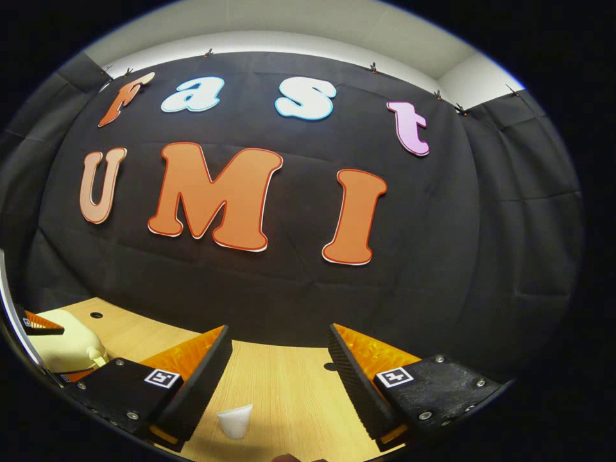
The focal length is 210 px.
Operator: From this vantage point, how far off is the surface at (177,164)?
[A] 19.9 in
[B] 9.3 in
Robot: B
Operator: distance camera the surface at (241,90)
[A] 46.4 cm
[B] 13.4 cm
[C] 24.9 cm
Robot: C
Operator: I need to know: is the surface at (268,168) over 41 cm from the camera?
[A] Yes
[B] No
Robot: B
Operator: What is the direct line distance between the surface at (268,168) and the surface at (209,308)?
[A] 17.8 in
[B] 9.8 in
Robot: B
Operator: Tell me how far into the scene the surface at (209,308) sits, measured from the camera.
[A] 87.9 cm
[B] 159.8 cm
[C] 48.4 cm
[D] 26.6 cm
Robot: D
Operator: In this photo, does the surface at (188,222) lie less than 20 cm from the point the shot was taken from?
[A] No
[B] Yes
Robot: A
